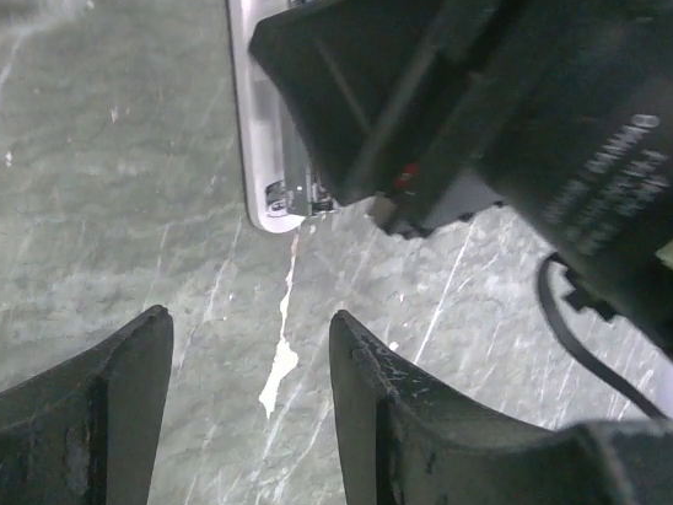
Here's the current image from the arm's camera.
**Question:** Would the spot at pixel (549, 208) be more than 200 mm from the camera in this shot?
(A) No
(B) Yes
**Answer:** (A) No

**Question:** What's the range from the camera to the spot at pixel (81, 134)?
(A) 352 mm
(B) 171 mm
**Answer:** (B) 171 mm

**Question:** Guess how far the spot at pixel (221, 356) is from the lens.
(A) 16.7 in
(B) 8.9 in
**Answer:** (B) 8.9 in

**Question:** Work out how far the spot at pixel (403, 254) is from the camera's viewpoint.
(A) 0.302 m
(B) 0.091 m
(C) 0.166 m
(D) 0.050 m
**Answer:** (A) 0.302 m

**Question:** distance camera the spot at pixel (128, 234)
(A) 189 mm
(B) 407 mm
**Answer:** (A) 189 mm

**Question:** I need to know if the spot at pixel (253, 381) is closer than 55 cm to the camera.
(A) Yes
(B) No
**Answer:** (A) Yes

